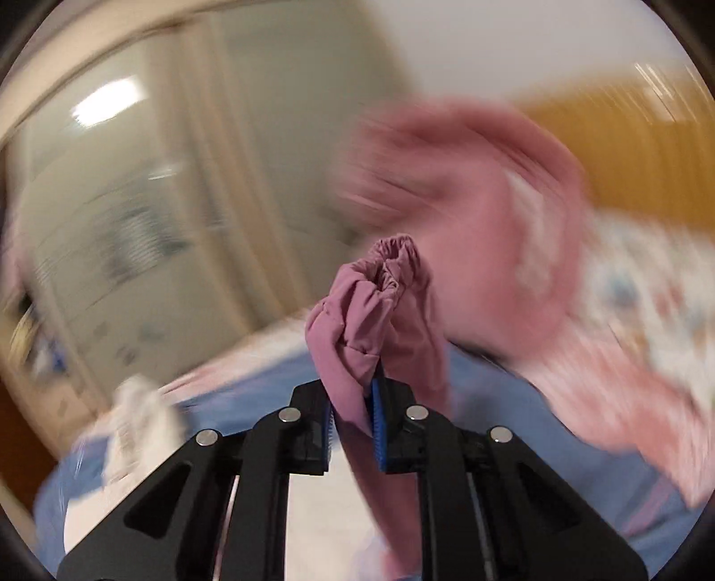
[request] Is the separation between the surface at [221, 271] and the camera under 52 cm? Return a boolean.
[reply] false
